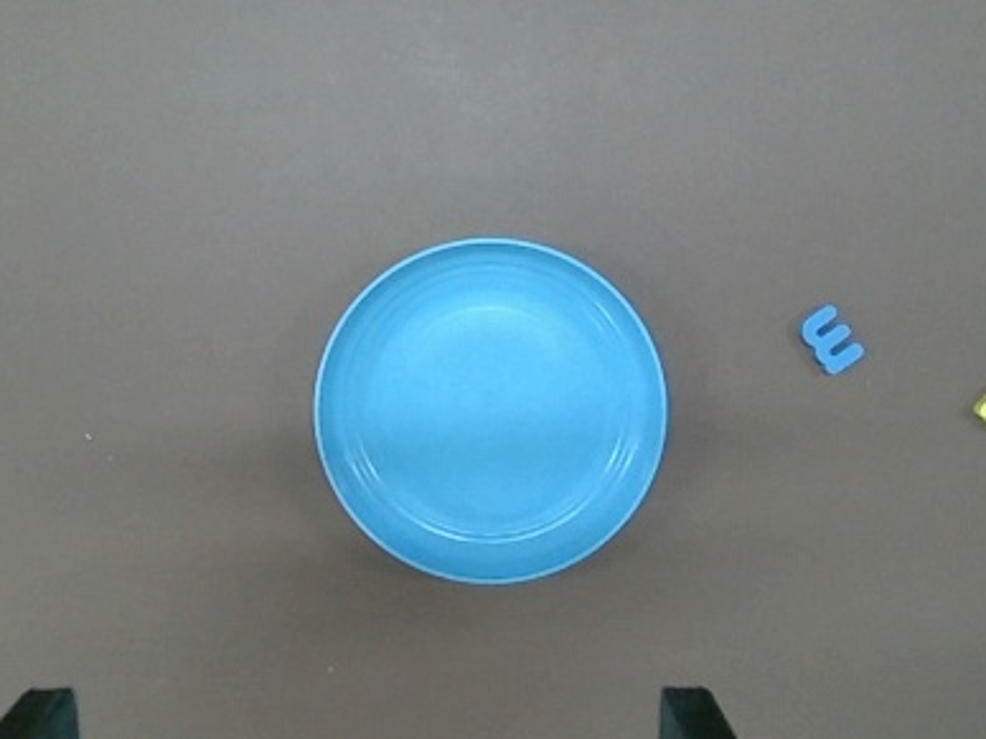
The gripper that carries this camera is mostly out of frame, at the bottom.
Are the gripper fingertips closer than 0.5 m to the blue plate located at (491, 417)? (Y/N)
Y.
